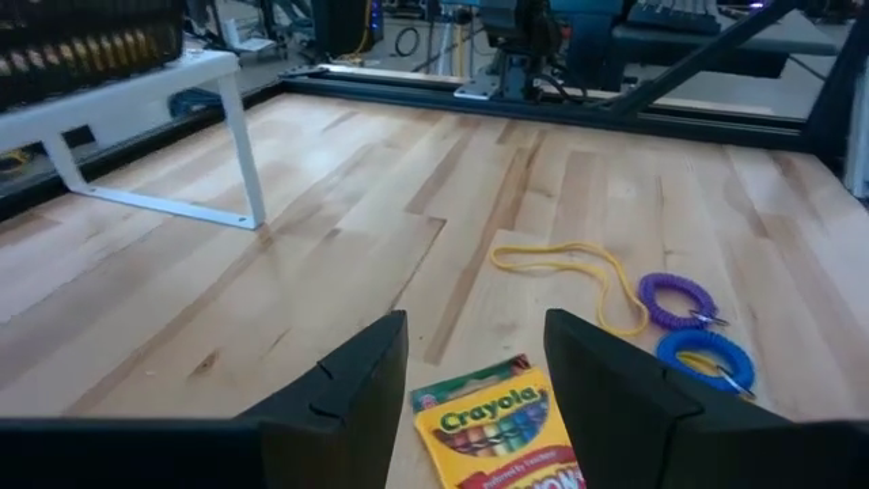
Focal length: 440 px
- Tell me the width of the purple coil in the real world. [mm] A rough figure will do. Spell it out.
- forty-six millimetres
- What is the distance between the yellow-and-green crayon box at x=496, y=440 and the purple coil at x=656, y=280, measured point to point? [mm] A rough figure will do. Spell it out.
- one hundred seventy-two millimetres
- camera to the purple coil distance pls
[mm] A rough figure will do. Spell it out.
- three hundred three millimetres
